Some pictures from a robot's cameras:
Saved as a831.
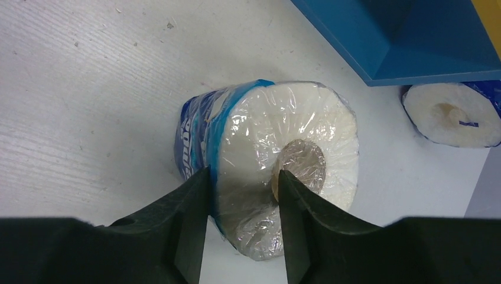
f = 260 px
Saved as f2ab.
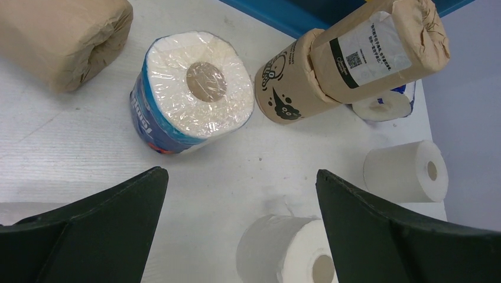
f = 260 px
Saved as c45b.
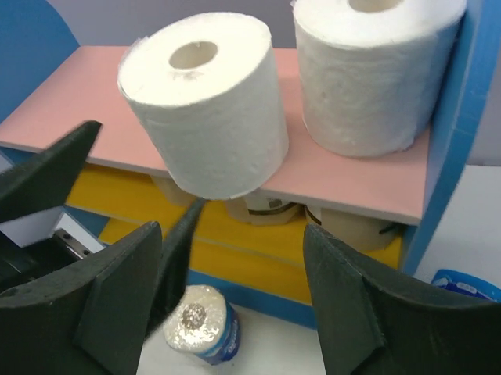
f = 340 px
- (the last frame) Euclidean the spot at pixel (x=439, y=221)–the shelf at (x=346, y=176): 2.8 inches
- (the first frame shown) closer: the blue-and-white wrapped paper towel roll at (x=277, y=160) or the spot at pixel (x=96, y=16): the blue-and-white wrapped paper towel roll at (x=277, y=160)
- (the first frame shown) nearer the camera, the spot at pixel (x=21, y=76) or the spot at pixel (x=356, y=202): the spot at pixel (x=21, y=76)
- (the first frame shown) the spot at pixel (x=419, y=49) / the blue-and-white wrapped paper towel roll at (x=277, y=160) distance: 9.4 inches
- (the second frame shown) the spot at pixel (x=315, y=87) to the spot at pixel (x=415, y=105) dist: 20.2 inches
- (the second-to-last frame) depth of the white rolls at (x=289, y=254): 10.4 inches
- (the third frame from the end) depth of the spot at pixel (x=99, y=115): 7.7 inches
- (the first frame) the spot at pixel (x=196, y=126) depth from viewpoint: 6.2 inches
